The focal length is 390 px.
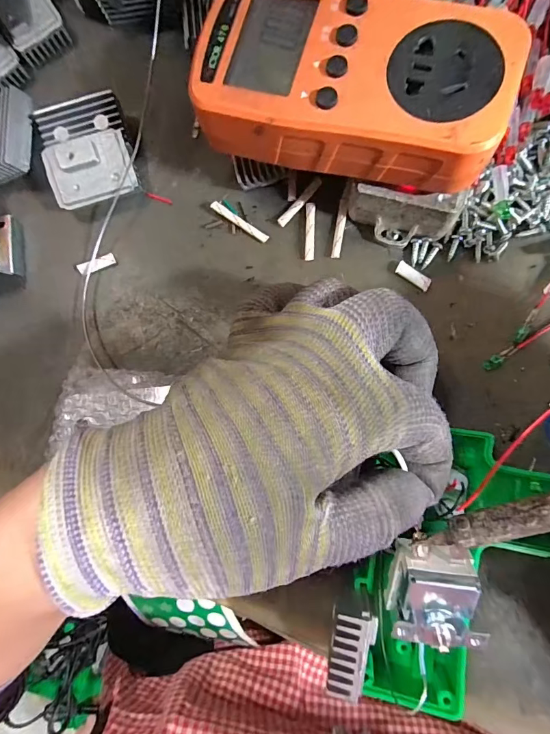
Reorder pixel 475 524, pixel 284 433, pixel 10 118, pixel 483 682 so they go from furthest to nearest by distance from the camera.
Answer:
pixel 10 118 → pixel 483 682 → pixel 475 524 → pixel 284 433

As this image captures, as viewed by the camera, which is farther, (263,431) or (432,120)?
(432,120)

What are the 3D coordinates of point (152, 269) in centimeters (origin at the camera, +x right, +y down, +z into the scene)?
(-7.0, -5.6, 22.3)

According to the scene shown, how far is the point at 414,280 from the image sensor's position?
0.681 feet

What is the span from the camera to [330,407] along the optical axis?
0.373 feet

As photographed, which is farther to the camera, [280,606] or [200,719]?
[280,606]

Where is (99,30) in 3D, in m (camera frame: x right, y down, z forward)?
(-0.110, -0.210, 0.244)

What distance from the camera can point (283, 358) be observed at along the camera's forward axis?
0.428ft

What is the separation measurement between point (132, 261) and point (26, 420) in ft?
0.35

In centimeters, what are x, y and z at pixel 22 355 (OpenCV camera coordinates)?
(-14.5, -0.7, 22.4)

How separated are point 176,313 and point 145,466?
122mm

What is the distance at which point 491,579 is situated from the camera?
0.19 meters

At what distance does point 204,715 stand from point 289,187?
0.26 meters

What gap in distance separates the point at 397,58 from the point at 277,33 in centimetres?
5.1

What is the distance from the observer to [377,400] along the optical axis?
0.12m

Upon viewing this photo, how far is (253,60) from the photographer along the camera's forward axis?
16.2cm

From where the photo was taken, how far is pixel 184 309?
220 millimetres

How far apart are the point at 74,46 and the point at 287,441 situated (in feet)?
0.94

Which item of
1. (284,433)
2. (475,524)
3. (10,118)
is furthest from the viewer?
(10,118)

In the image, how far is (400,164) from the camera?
6.41 inches

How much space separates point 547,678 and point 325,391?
19.1 centimetres

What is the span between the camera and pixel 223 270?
0.22 m

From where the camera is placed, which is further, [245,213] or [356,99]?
[245,213]
